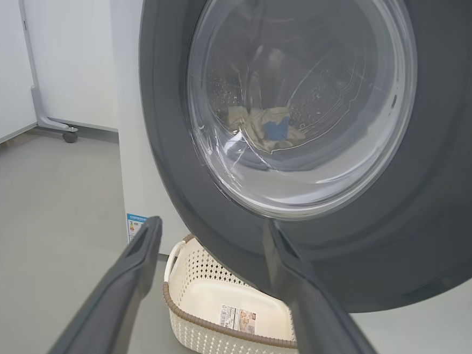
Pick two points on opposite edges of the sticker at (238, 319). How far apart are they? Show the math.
True size ≈ 7.6 cm
Endpoints: (219, 314), (254, 323)
Apparent size = √((254 - 219)² + (323 - 314)²) = 36 px
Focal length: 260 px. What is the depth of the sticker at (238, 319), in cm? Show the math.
Depth = focal length × true size / apparent size = 260 × 7.6 / 36 = 54.9 cm
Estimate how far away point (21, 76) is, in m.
1.087
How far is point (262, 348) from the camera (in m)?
0.412
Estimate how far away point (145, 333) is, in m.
0.529
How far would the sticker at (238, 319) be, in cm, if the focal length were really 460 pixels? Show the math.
Depth = focal length × true size / apparent size = 460 × 7.6 / 36 = 97.1 cm
